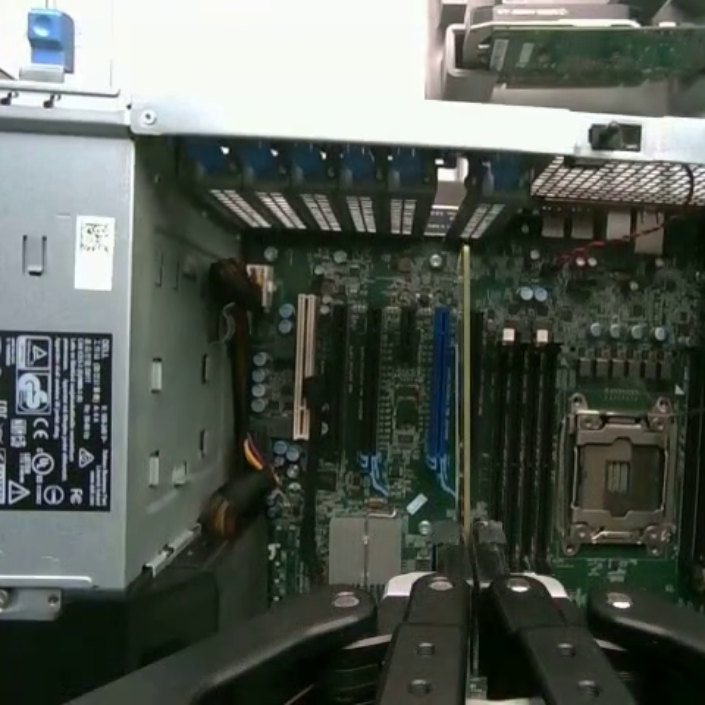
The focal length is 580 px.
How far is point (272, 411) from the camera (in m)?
0.35
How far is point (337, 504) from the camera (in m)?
0.36
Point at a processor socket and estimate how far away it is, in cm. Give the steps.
Location: (619, 463)
Endpoints: (618, 411), (618, 544)
Apparent size = 544 − 411 = 133 px
Actual size ≈ 8.4 cm
Depth = focal length × actual size / apparent size = 580 × 8.4 / 133 = 36.6 cm
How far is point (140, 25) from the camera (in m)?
0.36
